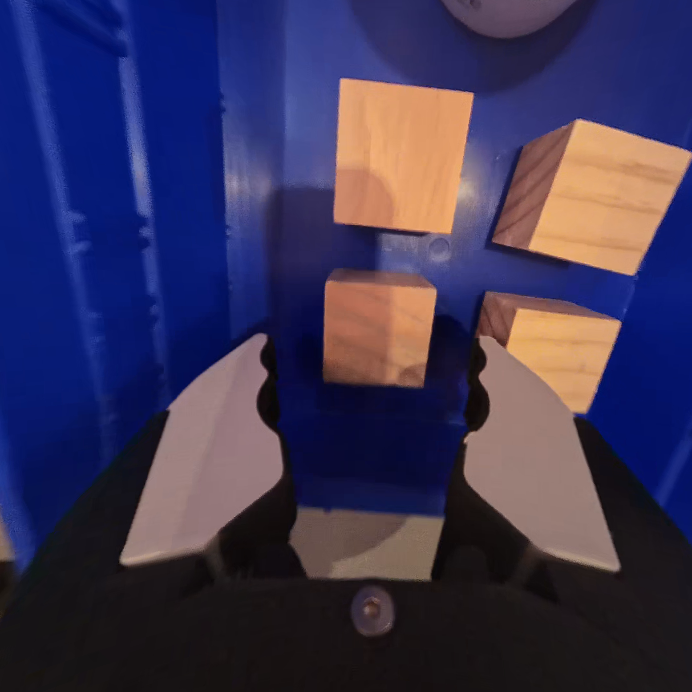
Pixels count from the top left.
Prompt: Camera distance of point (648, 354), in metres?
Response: 0.144 m

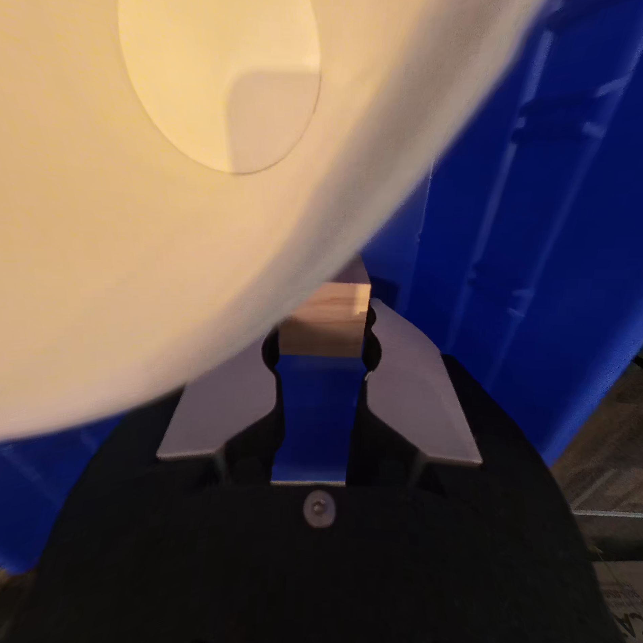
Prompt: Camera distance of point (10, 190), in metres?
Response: 0.065 m

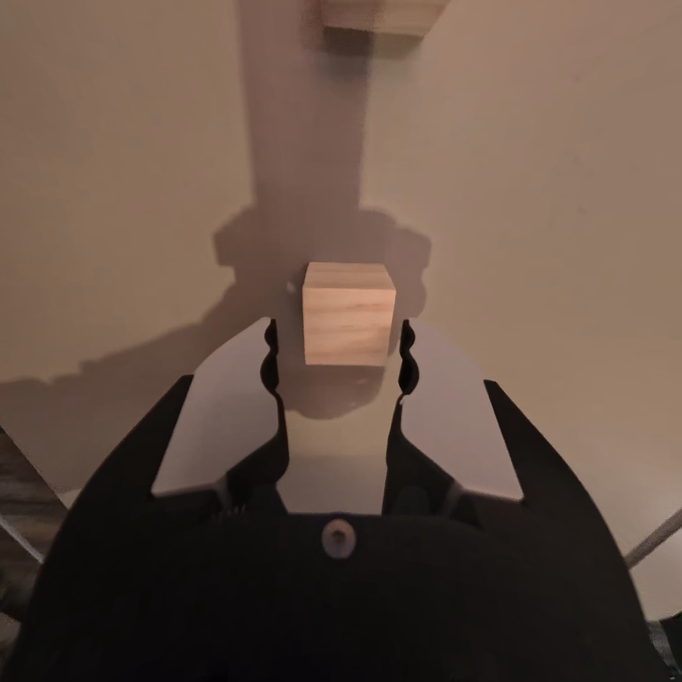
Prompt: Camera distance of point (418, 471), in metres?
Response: 0.068 m

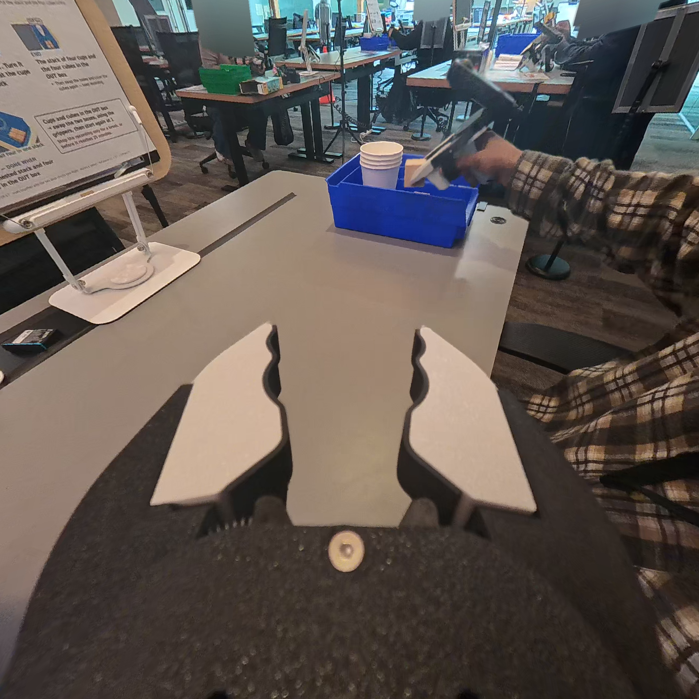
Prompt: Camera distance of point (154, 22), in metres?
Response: 3.238 m

